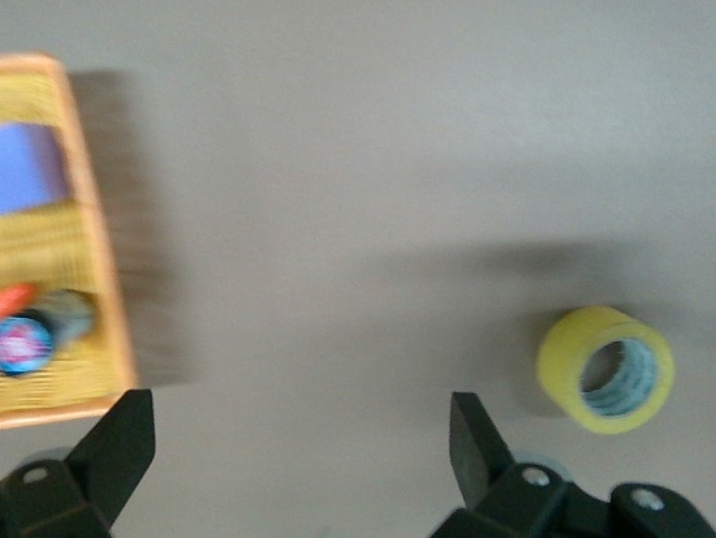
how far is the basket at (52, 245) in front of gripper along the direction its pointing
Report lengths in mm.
274 mm
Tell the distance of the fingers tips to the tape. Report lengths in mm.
393 mm
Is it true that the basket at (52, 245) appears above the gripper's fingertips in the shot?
yes
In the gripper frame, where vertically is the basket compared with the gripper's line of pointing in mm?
up 26 mm
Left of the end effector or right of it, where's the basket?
left
